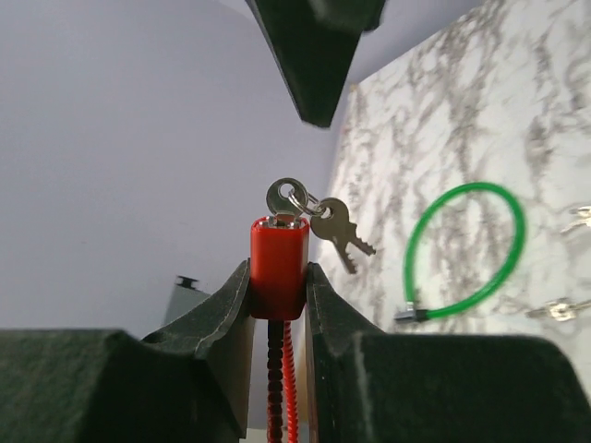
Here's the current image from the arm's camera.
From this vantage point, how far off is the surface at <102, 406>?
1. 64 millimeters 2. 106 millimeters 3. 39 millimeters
3.
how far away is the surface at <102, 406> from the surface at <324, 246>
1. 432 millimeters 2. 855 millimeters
2.
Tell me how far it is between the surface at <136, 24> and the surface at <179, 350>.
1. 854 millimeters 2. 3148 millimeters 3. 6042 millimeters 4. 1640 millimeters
1.
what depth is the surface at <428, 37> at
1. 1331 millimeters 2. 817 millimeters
2.
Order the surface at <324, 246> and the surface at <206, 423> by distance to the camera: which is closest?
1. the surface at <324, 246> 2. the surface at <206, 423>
2.
